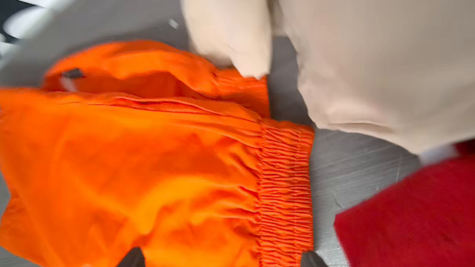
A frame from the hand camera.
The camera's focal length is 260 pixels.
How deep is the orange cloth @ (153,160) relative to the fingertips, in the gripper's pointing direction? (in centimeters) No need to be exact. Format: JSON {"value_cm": 19}
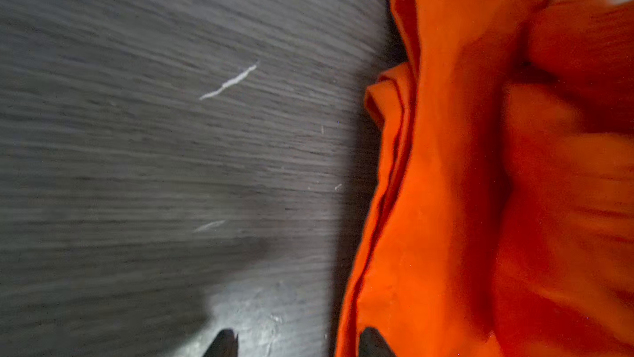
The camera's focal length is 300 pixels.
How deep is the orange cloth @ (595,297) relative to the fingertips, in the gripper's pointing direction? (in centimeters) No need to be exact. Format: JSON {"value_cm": 2}
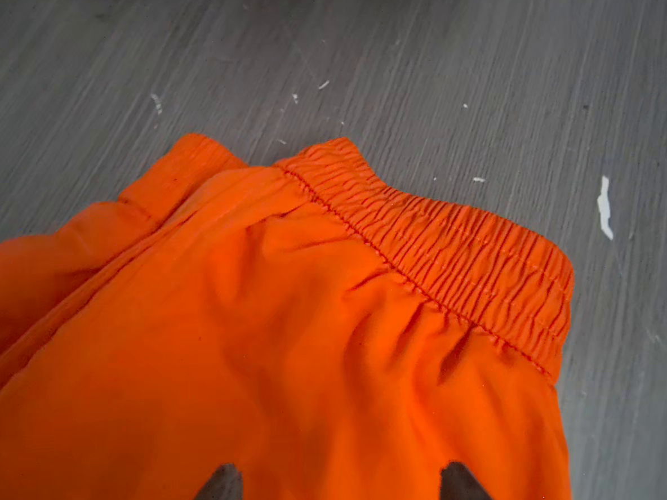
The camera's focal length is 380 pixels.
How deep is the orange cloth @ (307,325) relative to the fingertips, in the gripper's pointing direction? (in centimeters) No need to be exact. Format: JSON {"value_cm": 7}
